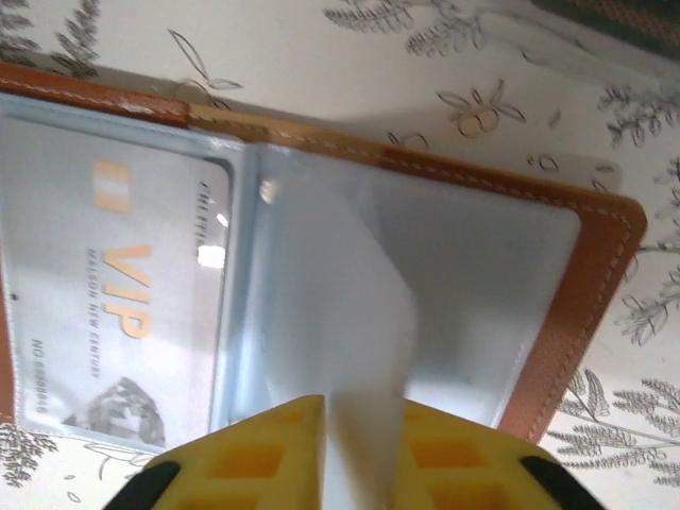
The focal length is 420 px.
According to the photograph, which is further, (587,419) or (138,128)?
(587,419)

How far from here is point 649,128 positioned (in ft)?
0.296

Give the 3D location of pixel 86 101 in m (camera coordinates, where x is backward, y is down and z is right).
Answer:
(-0.092, -0.034, -0.058)

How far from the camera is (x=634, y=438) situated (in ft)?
0.396

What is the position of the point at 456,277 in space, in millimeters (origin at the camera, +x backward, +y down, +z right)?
(-102, 6, 28)

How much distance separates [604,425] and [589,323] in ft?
0.126

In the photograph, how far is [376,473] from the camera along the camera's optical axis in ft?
0.240

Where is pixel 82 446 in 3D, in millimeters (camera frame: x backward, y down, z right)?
(-136, 64, -87)

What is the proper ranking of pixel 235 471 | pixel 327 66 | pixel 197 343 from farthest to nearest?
pixel 197 343, pixel 327 66, pixel 235 471

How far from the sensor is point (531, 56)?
8.7cm

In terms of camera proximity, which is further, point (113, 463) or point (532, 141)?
point (113, 463)

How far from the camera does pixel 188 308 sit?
107 mm

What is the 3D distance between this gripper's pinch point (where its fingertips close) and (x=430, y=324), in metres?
0.031

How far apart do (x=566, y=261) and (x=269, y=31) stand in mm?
86

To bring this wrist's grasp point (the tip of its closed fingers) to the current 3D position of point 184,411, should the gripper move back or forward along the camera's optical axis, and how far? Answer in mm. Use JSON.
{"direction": "forward", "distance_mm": 26}

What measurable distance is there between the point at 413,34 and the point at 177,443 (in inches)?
5.04

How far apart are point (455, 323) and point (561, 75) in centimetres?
6.1

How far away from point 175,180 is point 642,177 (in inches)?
4.23

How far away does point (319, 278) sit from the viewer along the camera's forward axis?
0.099m

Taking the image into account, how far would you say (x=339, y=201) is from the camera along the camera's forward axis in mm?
96

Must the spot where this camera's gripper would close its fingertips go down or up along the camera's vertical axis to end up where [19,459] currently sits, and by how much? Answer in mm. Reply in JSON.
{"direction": "down", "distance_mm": 34}

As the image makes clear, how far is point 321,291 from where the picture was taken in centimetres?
9.9

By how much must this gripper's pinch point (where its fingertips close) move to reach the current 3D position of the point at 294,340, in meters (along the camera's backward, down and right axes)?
(-0.012, -0.014, -0.013)

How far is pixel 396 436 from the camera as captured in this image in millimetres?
69

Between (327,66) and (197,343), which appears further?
(197,343)

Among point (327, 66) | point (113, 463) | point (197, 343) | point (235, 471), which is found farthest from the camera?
point (113, 463)
